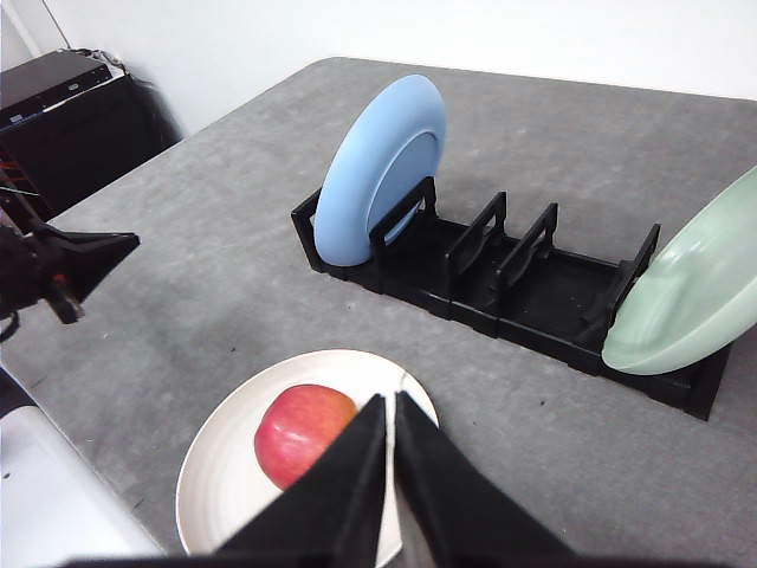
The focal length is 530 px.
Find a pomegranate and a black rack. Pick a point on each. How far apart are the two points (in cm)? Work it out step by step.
Pomegranate: at (304, 432), depth ≈ 37.3 cm
Black rack: at (521, 297), depth ≈ 49.9 cm
Offset across the image ≈ 20.3 cm
Depth offset = 49.9 - 37.3 = 12.6 cm
Distance = sqrt(offset across the image^2 + depth offset^2) = sqrt(20.3^2 + 12.6^2) = 23.9 cm
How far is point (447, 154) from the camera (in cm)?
72.6
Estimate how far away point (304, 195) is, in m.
0.72
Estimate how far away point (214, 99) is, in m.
1.49
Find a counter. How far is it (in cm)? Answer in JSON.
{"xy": [214, 237], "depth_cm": 69.1}
